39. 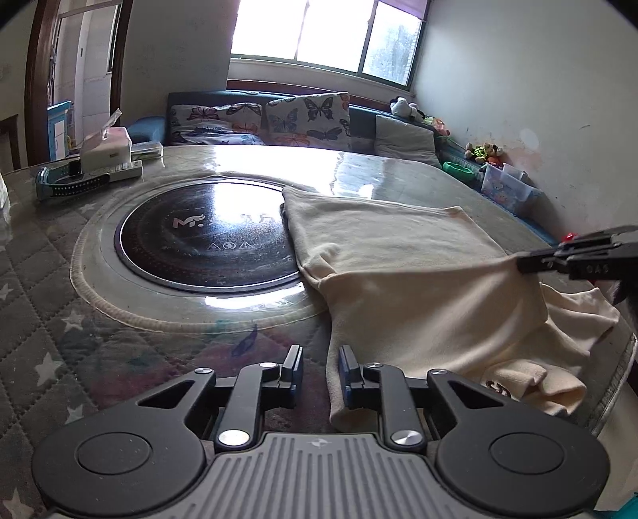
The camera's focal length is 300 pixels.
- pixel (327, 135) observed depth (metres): 1.9
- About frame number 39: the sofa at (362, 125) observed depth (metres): 2.1
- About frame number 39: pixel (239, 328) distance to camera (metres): 0.2
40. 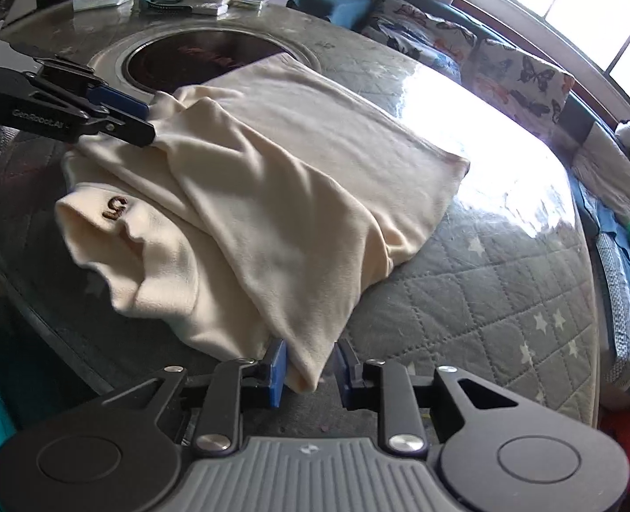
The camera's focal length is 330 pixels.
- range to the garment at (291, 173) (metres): 0.2
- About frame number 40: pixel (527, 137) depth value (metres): 0.5
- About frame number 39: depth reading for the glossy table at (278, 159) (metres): 0.5
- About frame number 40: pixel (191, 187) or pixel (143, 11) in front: pixel (191, 187)
